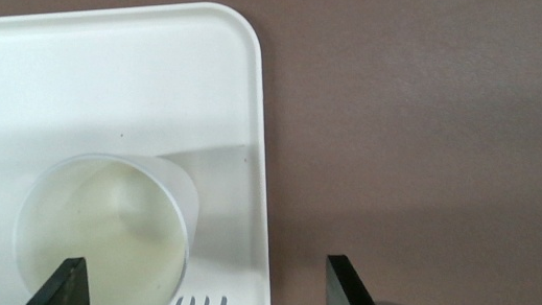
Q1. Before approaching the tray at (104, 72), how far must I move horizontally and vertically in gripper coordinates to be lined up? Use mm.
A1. left by 69 millimetres, up by 76 millimetres

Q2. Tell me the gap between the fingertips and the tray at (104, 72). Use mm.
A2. 143 millimetres

